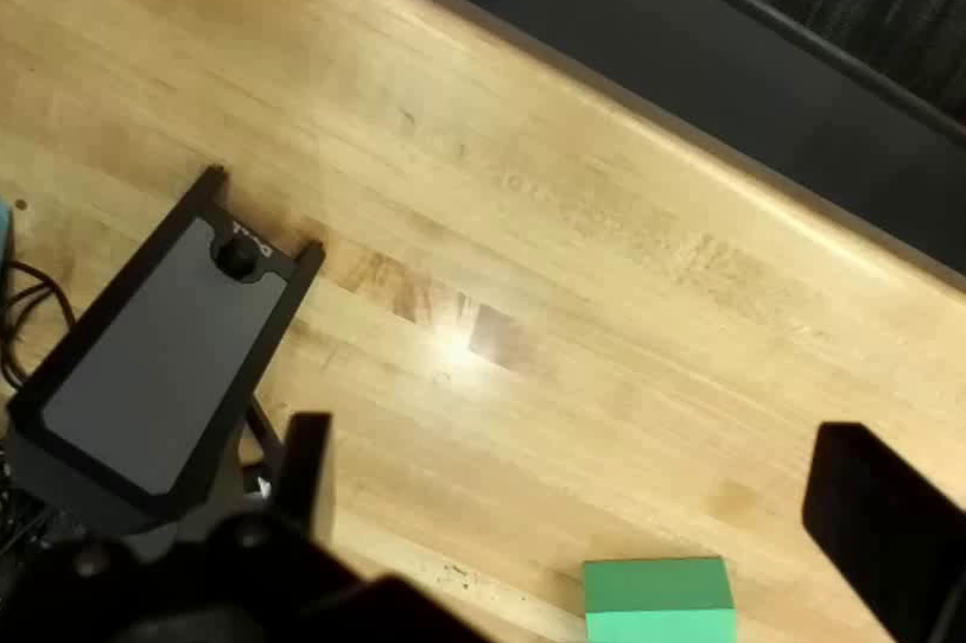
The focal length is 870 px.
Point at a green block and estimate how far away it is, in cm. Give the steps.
Position in the image: (659, 604)
Endpoints: (586, 609), (733, 603)
Size in the image = √((733 - 586)² + (609 - 603)²) = 147 px
Real size ≈ 7.5 cm
Depth = focal length · real size / size in the image = 870 · 7.5 / 147 = 44.4 cm
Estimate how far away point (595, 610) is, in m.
0.465
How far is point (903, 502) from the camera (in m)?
0.131
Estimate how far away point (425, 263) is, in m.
0.397
